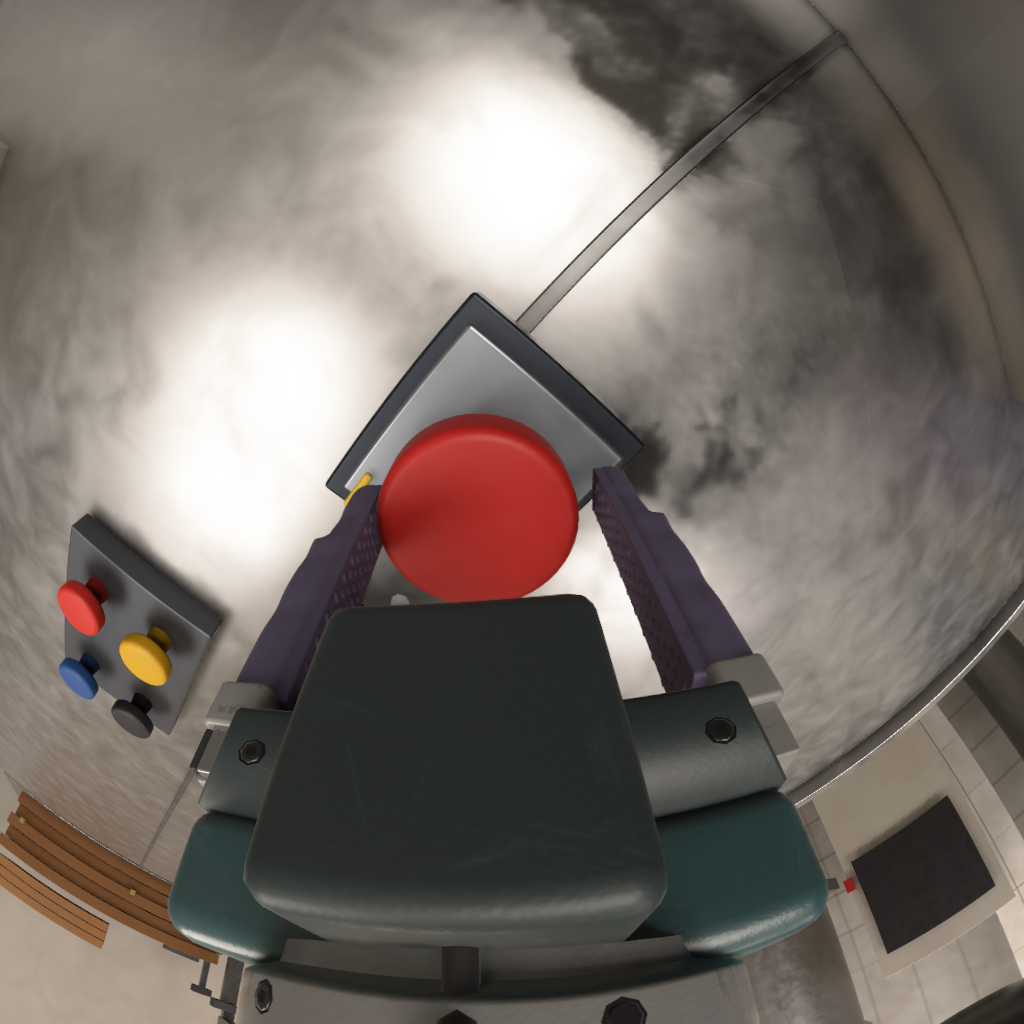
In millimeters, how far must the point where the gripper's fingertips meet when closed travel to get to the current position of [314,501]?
149

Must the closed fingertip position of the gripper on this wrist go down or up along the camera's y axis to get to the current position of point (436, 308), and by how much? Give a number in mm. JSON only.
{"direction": "up", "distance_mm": 98}

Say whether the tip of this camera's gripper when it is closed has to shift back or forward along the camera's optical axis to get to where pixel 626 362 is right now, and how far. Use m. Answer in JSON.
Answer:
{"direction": "forward", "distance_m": 0.066}

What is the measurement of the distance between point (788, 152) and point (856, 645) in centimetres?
43.7

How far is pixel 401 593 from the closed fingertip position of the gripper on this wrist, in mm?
159

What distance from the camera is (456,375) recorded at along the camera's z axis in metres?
0.172

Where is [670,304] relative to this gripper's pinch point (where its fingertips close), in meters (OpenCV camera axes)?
(0.094, -0.106, 0.051)

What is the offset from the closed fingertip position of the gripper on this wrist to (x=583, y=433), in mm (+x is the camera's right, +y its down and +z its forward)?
(38, -26, 17)

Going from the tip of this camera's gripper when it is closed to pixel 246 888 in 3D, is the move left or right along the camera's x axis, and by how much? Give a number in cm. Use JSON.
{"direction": "left", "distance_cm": 2.3}

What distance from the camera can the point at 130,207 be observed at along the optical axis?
0.543ft

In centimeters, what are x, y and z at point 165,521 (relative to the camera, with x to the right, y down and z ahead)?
(-25.1, 0.7, 26.6)

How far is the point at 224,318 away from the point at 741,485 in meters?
0.331

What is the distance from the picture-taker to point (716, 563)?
30.0 centimetres

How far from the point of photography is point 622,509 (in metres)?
0.135

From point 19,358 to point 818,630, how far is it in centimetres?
71.8

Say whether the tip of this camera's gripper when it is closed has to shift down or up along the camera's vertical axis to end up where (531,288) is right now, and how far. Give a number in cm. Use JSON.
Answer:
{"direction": "up", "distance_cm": 10.8}

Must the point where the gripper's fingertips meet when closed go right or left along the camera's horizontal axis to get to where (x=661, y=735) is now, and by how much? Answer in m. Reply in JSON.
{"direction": "right", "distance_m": 0.029}

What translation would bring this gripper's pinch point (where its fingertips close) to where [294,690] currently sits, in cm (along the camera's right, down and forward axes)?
(-3.5, 4.1, -8.9)

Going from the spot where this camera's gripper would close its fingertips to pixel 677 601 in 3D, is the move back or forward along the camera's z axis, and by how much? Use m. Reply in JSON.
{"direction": "back", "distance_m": 0.074}

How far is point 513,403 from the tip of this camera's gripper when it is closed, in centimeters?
3.9
